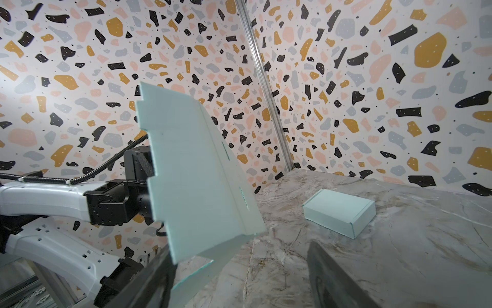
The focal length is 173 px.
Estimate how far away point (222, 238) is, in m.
0.082
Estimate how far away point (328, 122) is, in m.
0.692
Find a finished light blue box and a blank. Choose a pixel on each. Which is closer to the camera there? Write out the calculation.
Finished light blue box: pixel (339, 212), depth ~ 45.1 cm
Blank: pixel (196, 181), depth ~ 9.1 cm
Comparison: 9.1 < 45.1
Closer to the camera: blank
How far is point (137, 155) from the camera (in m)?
0.282
